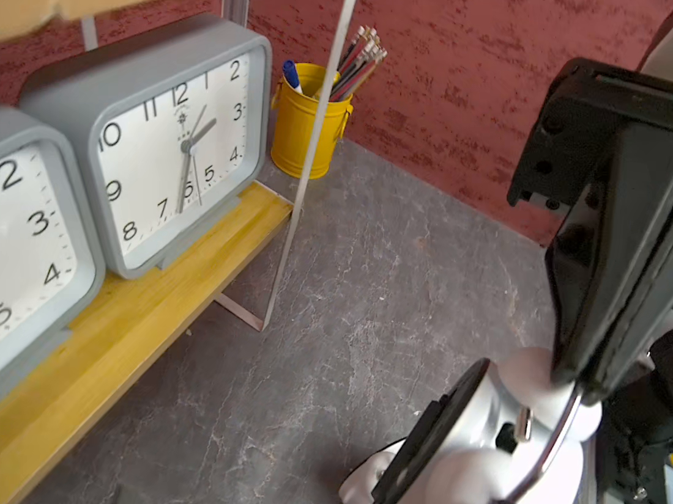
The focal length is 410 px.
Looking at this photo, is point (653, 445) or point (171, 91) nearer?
point (171, 91)

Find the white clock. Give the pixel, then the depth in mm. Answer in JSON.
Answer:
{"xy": [458, 484], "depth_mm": 122}

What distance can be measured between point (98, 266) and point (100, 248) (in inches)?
0.42

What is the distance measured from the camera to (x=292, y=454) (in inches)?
14.13

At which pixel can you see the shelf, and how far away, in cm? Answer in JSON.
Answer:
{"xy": [120, 319], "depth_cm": 22.4}

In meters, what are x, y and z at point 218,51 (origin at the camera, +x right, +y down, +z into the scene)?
(-0.068, -0.105, 0.241)

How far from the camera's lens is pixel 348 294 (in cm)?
50.4

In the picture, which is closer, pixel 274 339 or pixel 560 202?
pixel 560 202

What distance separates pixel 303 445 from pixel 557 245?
0.281 meters

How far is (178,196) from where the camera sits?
0.260 m

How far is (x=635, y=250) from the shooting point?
5.10 inches

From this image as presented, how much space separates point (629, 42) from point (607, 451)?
479 millimetres

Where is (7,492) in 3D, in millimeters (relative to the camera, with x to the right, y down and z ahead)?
(-140, 96, 158)

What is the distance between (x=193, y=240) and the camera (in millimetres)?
274

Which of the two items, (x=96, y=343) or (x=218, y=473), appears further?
(x=218, y=473)

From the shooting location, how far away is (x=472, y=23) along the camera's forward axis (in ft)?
2.106

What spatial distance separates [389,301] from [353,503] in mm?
252

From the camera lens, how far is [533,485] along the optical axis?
12.1 cm

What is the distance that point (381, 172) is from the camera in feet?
2.286
